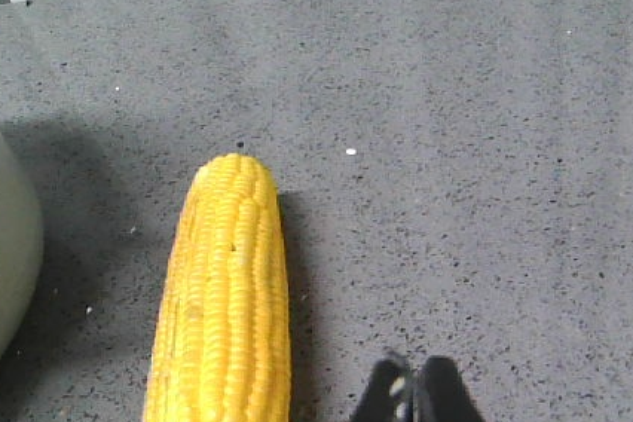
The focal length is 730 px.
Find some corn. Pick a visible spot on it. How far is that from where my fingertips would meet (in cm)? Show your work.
Where the fingertips would meet: pixel (415, 410), depth ~ 11.7 cm
Corn: pixel (219, 378), depth ~ 24.8 cm
Ahead = object depth - fingertip depth = 24.8 - 11.7 = 13.1 cm
Right of the fingertips ~ -6.6 cm
Down from the fingertips ~ 2.4 cm
Straight-line distance = sqrt(ahead**2 + right**2 + down**2) = sqrt(13.1**2 + (-6.6)**2 + 2.4**2) = 14.9 cm
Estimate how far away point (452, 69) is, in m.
0.451
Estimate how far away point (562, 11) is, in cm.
48.6
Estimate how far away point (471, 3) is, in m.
0.507
